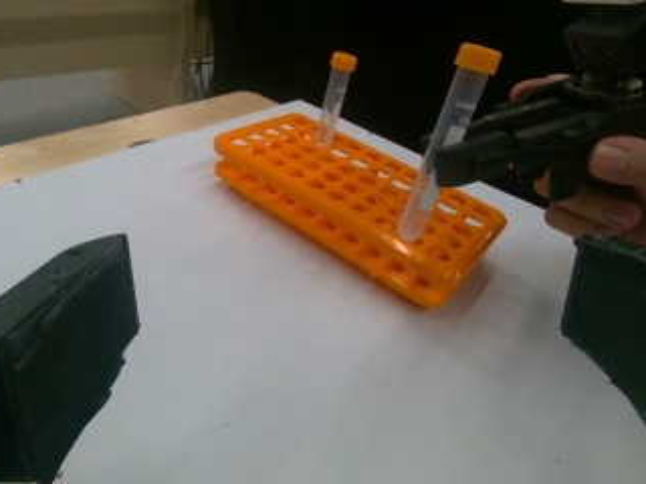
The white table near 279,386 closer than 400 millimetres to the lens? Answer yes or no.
yes

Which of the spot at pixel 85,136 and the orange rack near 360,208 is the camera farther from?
My answer is the spot at pixel 85,136.

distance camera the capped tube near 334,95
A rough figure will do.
Looks like 388 millimetres.

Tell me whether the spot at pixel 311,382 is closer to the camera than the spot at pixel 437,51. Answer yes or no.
yes

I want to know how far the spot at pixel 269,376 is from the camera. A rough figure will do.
262 millimetres or so.

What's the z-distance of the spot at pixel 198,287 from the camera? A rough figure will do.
About 306 millimetres.

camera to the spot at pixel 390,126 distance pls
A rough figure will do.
It's roughly 1229 millimetres from the lens.

